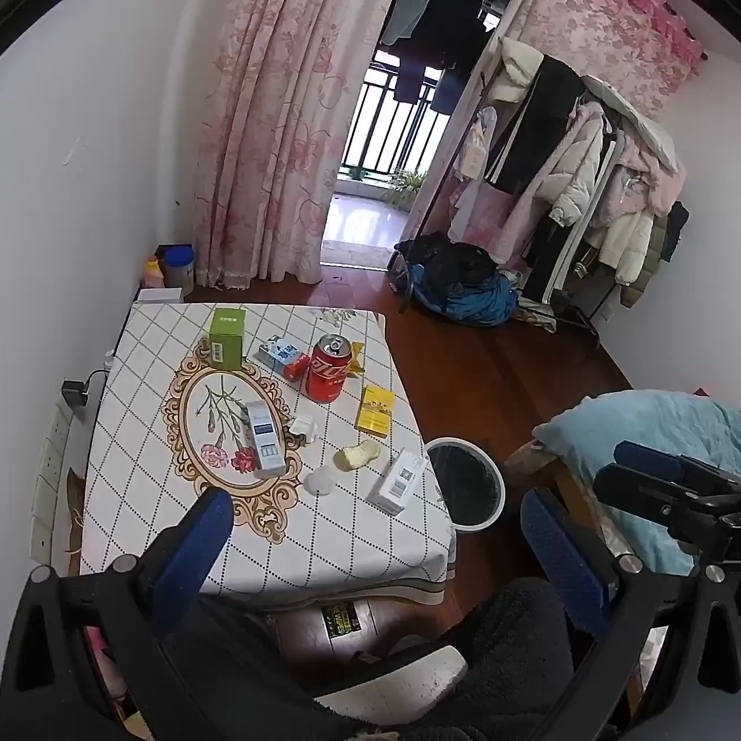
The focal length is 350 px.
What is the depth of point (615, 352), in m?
1.94
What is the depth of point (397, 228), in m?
2.41
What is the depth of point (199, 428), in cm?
49.2
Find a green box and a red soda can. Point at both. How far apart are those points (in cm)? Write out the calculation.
Green box: pixel (228, 325), depth: about 53.5 cm
Red soda can: pixel (332, 353), depth: about 53.0 cm
Offset across the image: about 18.4 cm
Depth offset = 53.5 - 53.0 = 0.5 cm
Straight-line distance = sqrt(offset across the image^2 + depth offset^2) = sqrt(18.4^2 + 0.5^2) = 18.4 cm
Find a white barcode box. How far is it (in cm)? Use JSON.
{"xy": [399, 484], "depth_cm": 50.1}
